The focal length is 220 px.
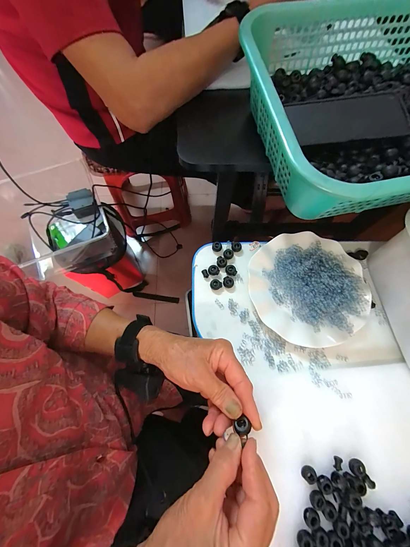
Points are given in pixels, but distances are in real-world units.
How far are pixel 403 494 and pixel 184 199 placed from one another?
991 mm

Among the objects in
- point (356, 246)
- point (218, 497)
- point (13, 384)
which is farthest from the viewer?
point (356, 246)

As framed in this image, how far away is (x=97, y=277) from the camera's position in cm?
88.3

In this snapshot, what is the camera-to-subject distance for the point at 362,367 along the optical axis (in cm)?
32.7

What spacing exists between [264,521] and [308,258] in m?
0.314

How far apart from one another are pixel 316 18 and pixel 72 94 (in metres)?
0.508

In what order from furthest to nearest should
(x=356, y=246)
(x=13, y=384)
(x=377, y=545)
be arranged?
(x=356, y=246) > (x=377, y=545) > (x=13, y=384)

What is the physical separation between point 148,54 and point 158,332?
1.261 feet

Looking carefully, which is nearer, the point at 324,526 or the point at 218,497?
the point at 218,497

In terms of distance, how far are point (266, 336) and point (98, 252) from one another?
598 millimetres

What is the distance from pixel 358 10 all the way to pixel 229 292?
42.7cm

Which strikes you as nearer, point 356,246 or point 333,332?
point 333,332

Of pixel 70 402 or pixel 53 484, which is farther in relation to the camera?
pixel 70 402

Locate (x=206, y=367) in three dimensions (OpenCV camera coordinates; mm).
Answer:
(2, 105, 246)

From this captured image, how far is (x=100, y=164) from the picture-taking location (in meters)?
0.723

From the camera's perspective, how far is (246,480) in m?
0.192

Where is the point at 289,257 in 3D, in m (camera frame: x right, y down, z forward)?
(0.142, -0.027, 0.373)

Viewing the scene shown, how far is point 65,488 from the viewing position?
0.250 metres

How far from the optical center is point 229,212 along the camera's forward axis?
1.746 feet

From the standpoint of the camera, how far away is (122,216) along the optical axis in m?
0.994

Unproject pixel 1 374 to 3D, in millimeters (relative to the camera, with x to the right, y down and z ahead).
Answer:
(-194, 97, 212)

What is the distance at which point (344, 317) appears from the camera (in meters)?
0.338

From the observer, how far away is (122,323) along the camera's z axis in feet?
1.020
